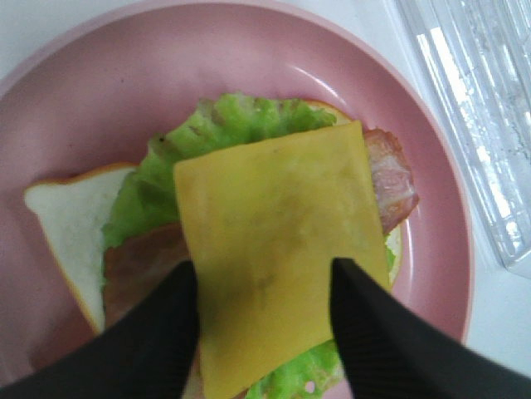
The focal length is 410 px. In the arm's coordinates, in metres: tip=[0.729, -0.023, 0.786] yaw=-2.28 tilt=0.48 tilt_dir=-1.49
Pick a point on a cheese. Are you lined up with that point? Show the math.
Cheese: pixel (274, 248)
Where the gripper would land: (256, 283)
Error right in the picture ≈ 0.006 m
Error up in the picture ≈ 0.010 m
Picture right, in the arm's axes = (cos(yaw), sin(yaw)) = (cos(-2.28), sin(-2.28)) = (-0.651, -0.759)
Picture up, in the arm's axes = (-sin(yaw), cos(yaw)) = (0.759, -0.651)
Move = error right × picture right + error up × picture up = 0.006 × (-0.651, -0.759) + 0.010 × (0.759, -0.651) = (0.004, -0.011) m
Goal = tip + move = (0.729, -0.023) + (0.004, -0.011) = (0.733, -0.034) m
Length of the move = √(0.004² + (-0.011)²) = 0.012 m
Lined up (within 0.02 m)? 0.012 < 0.02, so yes
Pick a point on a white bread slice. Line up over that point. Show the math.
White bread slice: pixel (66, 208)
Where the gripper would land: (256, 283)
Error right in the picture ≈ -0.055 m
Error up in the picture ≈ 0.021 m
Picture right, in the arm's axes = (cos(yaw), sin(yaw)) = (cos(-2.28), sin(-2.28)) = (-0.651, -0.759)
Picture up, in the arm's axes = (-sin(yaw), cos(yaw)) = (0.759, -0.651)
Move = error right × picture right + error up × picture up = -0.055 × (-0.651, -0.759) + 0.021 × (0.759, -0.651) = (0.052, 0.028) m
Goal = tip + move = (0.729, -0.023) + (0.052, 0.028) = (0.781, 0.005) m
Length of the move = √(0.052² + 0.028²) = 0.059 m
Lined up before the move (within 0.02 m)? 0.059 ≥ 0.02, so no
